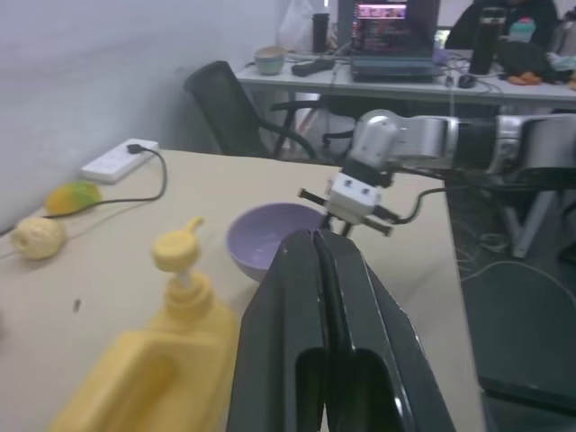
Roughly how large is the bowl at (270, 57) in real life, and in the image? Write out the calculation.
True size ~ 12.0 cm
Edges: (270, 47), (270, 75)
Size in the image = 75 - 47 = 28 px
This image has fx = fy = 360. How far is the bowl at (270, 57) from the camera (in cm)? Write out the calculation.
Depth = focal length * true size / size in the image = 360 * 12.0 / 28 = 154.3 cm
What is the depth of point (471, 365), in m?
0.384
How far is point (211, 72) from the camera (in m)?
1.132
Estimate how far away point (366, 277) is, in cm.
7.2
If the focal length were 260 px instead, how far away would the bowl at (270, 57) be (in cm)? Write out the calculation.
Depth = focal length * true size / size in the image = 260 * 12.0 / 28 = 111.4 cm
